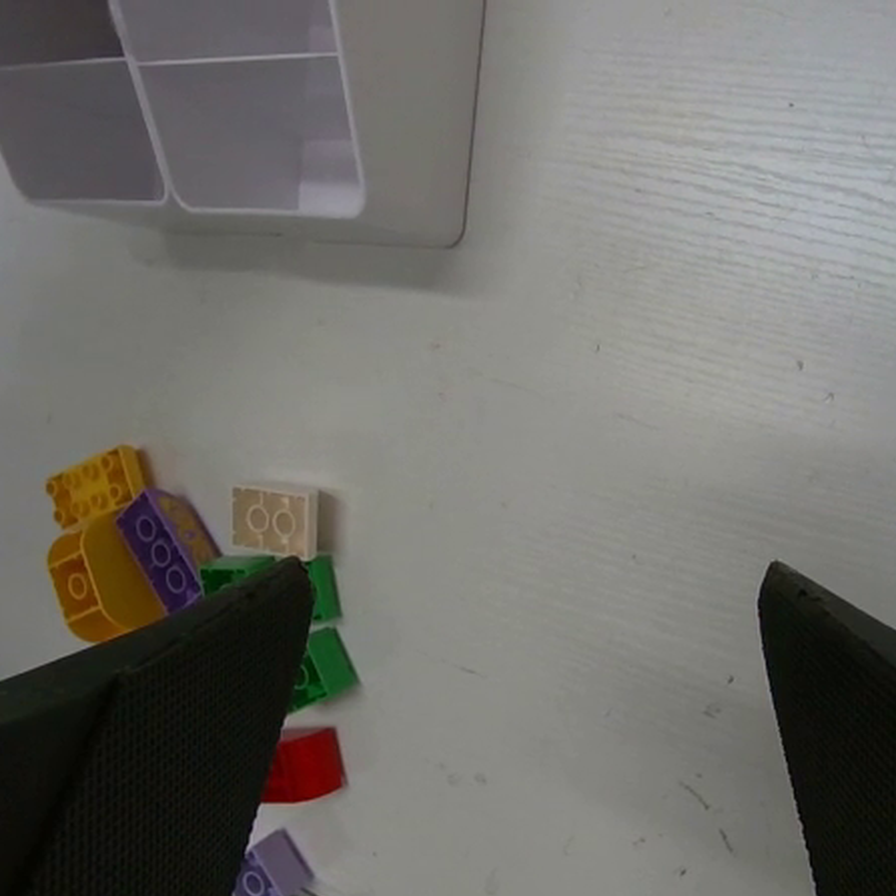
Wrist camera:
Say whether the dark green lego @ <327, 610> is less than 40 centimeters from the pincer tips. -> Yes
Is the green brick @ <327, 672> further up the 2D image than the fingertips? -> No
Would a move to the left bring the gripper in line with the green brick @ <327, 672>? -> Yes
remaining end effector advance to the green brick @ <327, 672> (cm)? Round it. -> 9
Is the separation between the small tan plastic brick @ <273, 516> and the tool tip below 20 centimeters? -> No
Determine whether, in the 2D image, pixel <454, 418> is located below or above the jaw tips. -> Above
